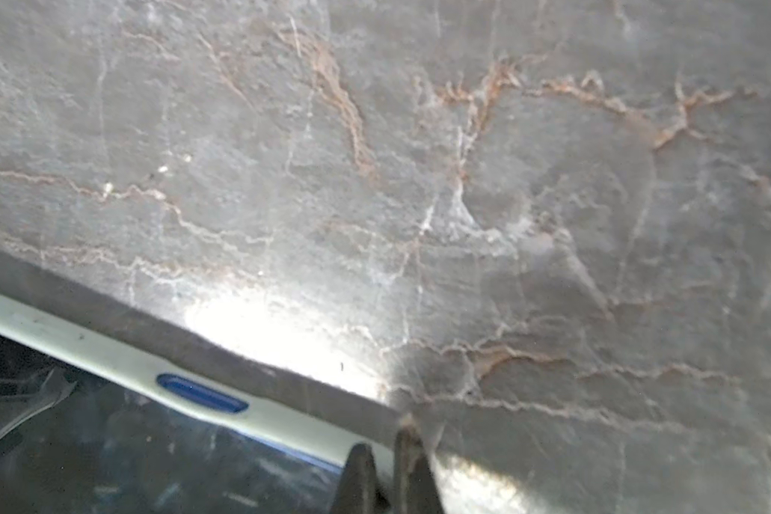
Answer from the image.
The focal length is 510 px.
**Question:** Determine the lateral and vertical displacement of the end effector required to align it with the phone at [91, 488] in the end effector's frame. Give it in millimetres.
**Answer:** left by 70 millimetres / down by 31 millimetres

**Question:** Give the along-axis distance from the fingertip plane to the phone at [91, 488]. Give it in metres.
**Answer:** 0.019 metres

